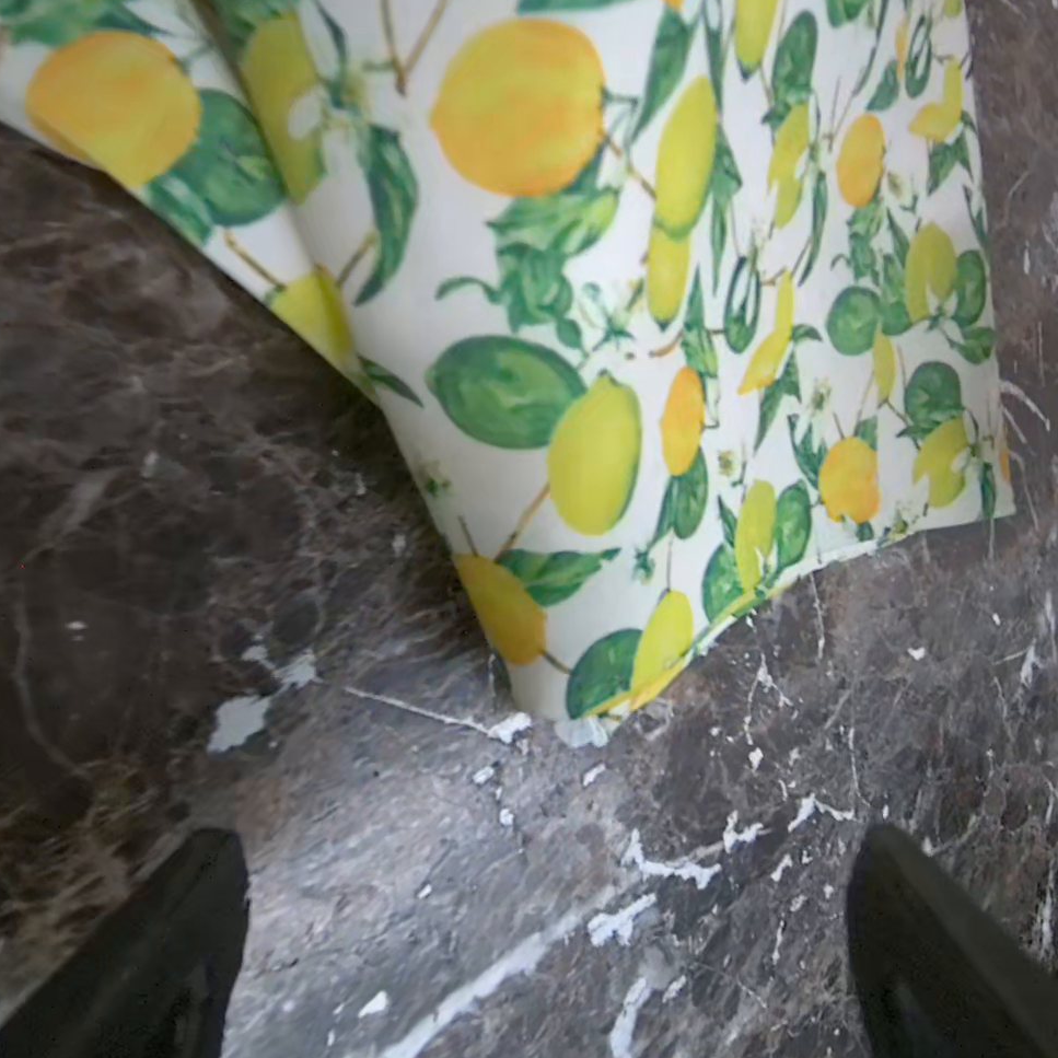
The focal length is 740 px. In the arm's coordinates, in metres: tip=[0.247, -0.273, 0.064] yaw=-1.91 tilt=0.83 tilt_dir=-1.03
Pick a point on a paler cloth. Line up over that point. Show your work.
Paler cloth: pixel (524, 74)
Going straight down, the gripper lands at: (366, 779)
Error right in the picture: about -0.005 m (measured parallel to the ground, though from here the point appears right of the landing spot)
Error up in the picture: about 0.098 m
Picture right, in the arm's axes = (cos(yaw), sin(yaw)) = (cos(-1.91), sin(-1.91)) = (-0.333, -0.943)
Picture up, in the arm's axes = (-sin(yaw), cos(yaw)) = (0.943, -0.333)
Move = error right * picture right + error up * picture up = -0.005 * (-0.333, -0.943) + 0.098 * (0.943, -0.333) = (0.094, -0.028) m
Goal = tip + move = (0.247, -0.273) + (0.094, -0.028) = (0.341, -0.301) m
Distance to move = sqrt(0.094^2 + (-0.028)^2) = 0.098 m
Lined up already (within 0.02 m)? 0.098 >= 0.02, so no
